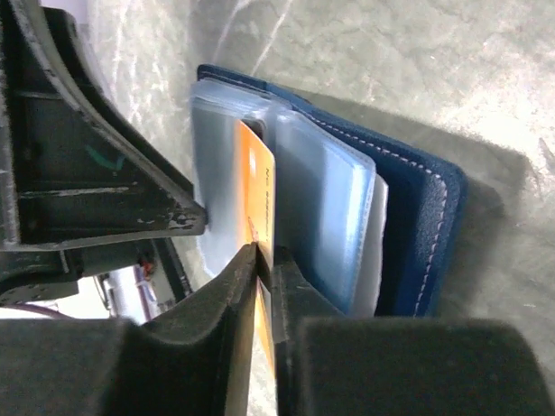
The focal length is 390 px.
> Checking: how far is the point at <534, 78> from my camera right now? A rough figure will do. Tell me briefly.
8 centimetres from the camera.
> Please report the distance between the lens and the point at <101, 181>. A rough figure will do. Tell me briefly.
About 17 centimetres from the camera.
> What depth would a depth sensor at the camera report for the point at <45, 330>? A rough figure will do. Tell me briefly.
Somewhere near 3 centimetres.
> Which of the two, the point at <307, 103> or the point at <407, 171>, is further from the camera? Answer in a sentence.
My answer is the point at <307, 103>.
